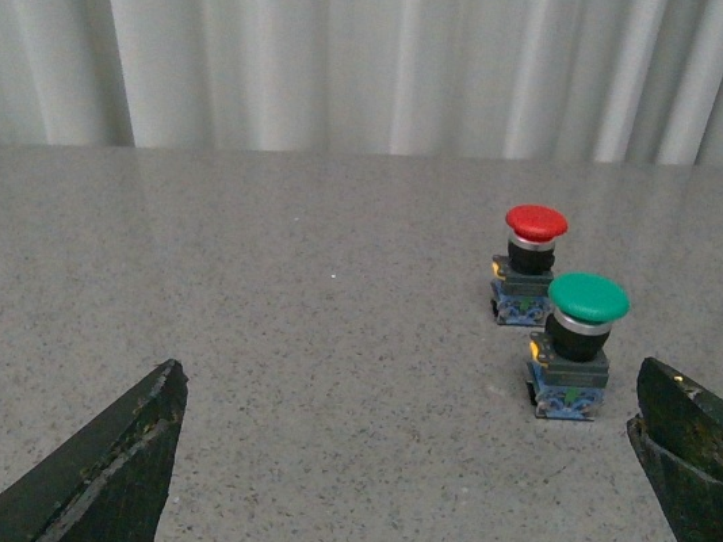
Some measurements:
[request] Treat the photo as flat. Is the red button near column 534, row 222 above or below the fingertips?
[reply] above
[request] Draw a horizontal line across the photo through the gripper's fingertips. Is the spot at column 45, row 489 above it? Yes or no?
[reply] no
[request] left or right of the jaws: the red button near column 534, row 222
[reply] right
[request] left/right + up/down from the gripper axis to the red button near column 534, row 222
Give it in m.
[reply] right by 0.103 metres; down by 0.081 metres
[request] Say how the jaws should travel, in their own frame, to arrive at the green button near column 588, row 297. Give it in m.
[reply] right by 0.106 metres; down by 0.080 metres; forward by 0.140 metres
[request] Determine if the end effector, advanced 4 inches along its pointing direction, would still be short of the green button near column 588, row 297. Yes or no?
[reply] yes
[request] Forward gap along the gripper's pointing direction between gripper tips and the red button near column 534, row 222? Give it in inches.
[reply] 8.8 inches
